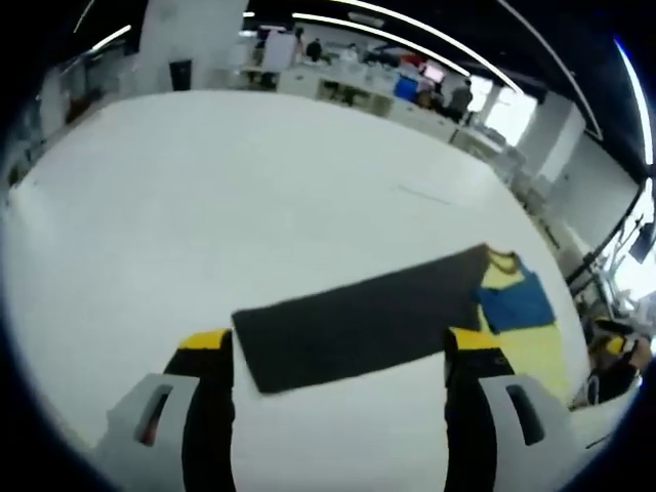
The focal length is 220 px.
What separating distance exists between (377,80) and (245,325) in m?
2.443

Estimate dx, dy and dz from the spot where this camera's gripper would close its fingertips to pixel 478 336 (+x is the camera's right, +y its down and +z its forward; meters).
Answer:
(0.073, -0.002, -0.040)

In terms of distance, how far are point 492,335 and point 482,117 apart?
7.060 metres

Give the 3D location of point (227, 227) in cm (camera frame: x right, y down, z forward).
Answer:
(-14.5, -1.7, 26.0)

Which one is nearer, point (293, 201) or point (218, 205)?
point (218, 205)

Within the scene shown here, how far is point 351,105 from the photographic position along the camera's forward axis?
3.720 metres

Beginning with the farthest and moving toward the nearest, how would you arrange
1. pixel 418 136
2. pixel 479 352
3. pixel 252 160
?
1. pixel 418 136
2. pixel 252 160
3. pixel 479 352

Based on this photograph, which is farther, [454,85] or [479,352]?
[454,85]

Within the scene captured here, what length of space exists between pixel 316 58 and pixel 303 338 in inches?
240.87

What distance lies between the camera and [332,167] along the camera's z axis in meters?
0.425

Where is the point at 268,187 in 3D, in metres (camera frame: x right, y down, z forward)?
(-0.112, -0.086, 0.335)

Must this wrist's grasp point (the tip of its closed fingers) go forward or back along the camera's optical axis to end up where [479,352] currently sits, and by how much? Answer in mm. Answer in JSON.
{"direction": "back", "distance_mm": 52}

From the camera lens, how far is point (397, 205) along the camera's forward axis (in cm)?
39.5

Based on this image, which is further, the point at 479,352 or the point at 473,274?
the point at 473,274

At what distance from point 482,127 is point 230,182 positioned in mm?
4609

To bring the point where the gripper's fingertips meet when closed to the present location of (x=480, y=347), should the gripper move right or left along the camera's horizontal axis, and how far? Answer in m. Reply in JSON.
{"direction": "right", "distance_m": 0.068}

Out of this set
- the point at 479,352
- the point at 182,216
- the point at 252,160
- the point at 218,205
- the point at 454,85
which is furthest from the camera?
the point at 454,85

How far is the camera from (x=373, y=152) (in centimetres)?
54.3

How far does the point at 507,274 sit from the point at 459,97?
15.394ft

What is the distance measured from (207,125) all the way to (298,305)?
0.540 m

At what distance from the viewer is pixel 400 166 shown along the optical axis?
0.525 meters

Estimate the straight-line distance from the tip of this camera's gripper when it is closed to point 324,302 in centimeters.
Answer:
10.6

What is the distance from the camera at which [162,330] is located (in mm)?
151

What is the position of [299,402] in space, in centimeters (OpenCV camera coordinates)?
(-3.3, 14.4, 15.2)

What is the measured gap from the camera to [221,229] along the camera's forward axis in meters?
0.256

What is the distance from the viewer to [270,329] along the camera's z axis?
0.193m

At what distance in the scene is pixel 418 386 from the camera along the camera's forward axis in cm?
18.3
